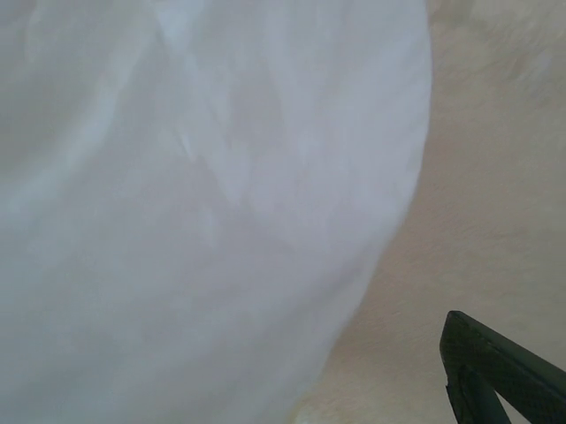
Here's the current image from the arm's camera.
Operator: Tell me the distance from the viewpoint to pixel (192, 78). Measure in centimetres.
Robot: It's roughly 22.0 centimetres from the lens.
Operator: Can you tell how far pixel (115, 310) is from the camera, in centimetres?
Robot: Somewhere near 18.0 centimetres.
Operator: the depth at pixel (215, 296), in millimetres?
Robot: That's 176 millimetres.
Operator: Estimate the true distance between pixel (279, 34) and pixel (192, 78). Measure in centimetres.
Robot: It's about 6.2 centimetres.
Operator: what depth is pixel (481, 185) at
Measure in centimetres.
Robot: Depth: 17.7 centimetres.
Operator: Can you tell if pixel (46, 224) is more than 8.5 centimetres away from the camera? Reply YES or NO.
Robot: YES
